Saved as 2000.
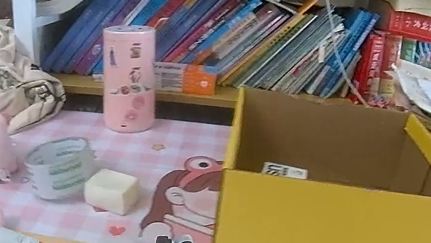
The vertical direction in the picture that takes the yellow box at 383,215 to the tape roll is up.
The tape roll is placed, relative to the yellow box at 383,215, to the left in this shot.
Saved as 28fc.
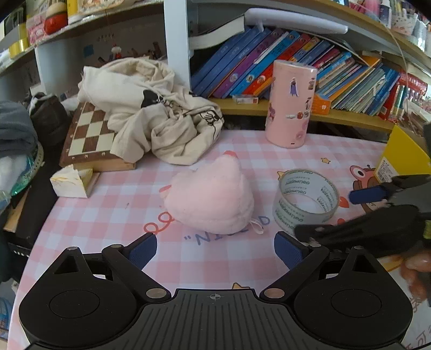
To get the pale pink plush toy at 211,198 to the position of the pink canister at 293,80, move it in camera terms 13.5 cm right, 18.9 cm up and 9.2 cm forward.
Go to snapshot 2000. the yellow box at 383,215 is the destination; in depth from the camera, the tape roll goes closer
